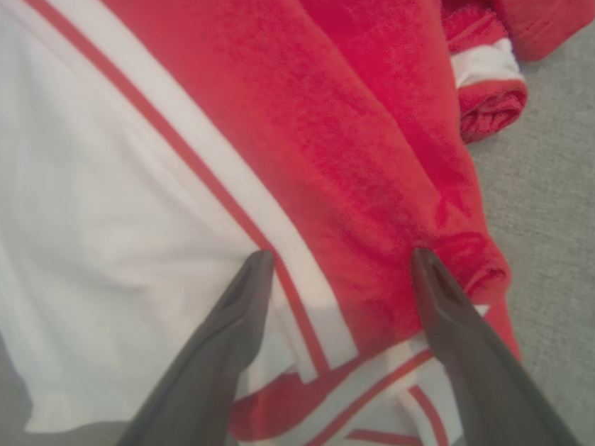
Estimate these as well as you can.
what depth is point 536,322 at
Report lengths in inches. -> 4.1 in
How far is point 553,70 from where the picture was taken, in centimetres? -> 13.5 cm
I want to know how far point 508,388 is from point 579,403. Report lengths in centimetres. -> 7.4 cm
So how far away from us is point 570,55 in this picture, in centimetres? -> 13.7 cm
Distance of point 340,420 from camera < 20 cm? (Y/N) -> Y
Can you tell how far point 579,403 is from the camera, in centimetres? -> 9.7 cm
